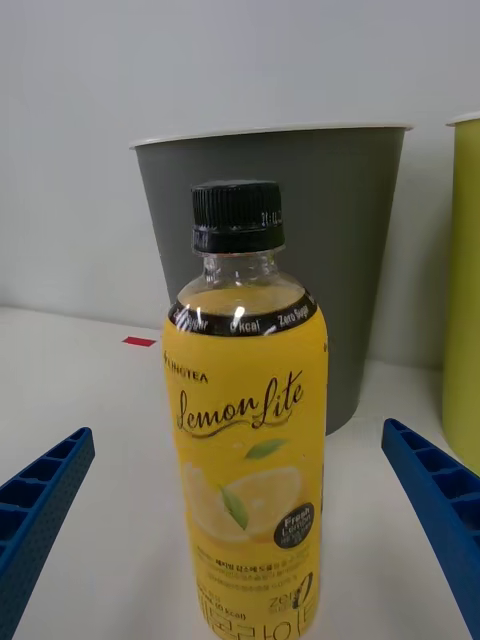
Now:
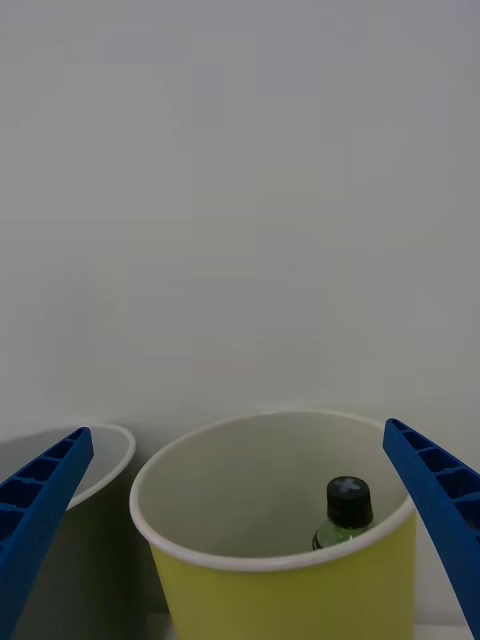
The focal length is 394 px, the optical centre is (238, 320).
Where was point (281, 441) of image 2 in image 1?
out of view
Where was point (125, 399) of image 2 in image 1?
[376, 85]
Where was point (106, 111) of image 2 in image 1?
out of view
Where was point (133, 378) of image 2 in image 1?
[395, 53]
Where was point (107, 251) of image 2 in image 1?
out of view
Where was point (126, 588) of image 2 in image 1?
[377, 270]
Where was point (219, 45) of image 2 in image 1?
out of view
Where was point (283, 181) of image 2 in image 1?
out of view
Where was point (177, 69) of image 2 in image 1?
out of view
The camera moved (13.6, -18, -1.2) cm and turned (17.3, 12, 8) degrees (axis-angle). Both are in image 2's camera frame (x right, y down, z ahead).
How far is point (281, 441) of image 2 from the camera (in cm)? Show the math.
Same point in image 1: out of view, so can't triangulate
Estimated depth ≈ 36.9 cm
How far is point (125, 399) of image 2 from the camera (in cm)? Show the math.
Same point in image 1: (376, 85)
Lens distortion: small
Without the rotation = (376, 85) rotated by (-17.3, -12, -8) degrees = (257, 222)
Disparity in y = 222 - 399 = -177 px
Pixels from centre = 222 - 320 = -98 px
Depth = (focal length × move down - pixels from centre × move ahead) / disparity = (394 × (-18) - (-98) × (-1.2)) / (-177) = (-7092 - 117.6) / (-177) = -7209.6 / (-177) = 40.7 cm
